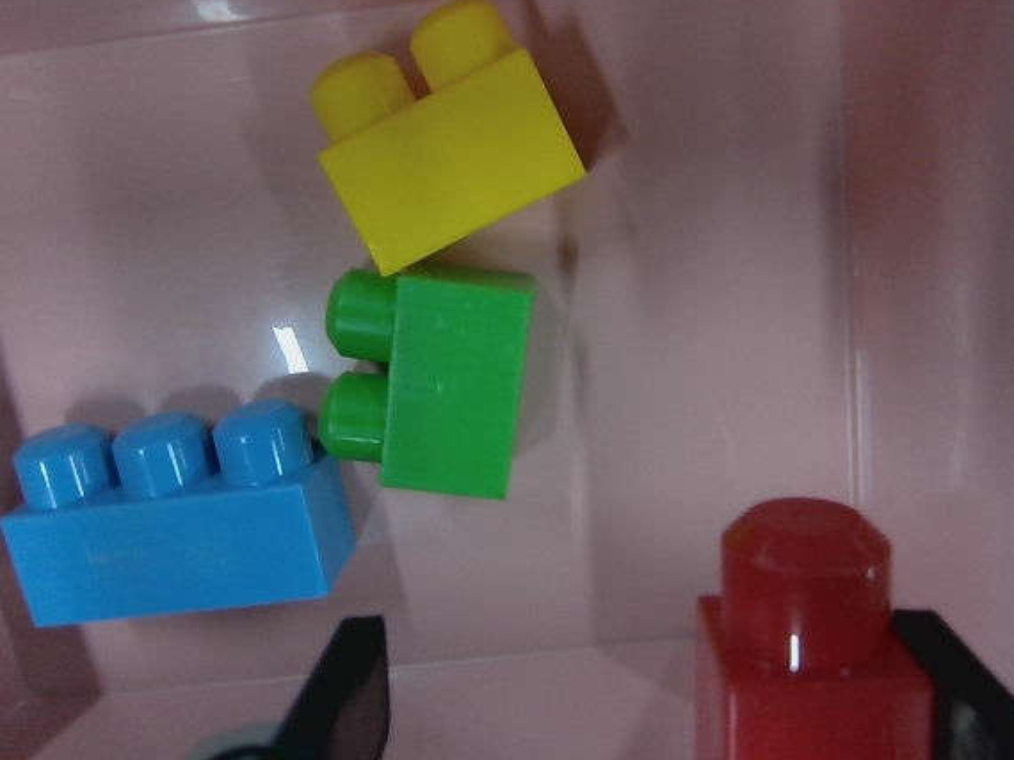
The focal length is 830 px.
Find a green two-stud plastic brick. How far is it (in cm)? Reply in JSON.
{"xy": [433, 420], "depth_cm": 23.3}
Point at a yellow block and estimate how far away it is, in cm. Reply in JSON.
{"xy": [424, 171], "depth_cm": 21.8}
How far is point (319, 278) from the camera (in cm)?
25.5
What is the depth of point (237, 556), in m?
0.243
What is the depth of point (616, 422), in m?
0.268
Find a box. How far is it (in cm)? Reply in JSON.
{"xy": [796, 266], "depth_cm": 25.6}
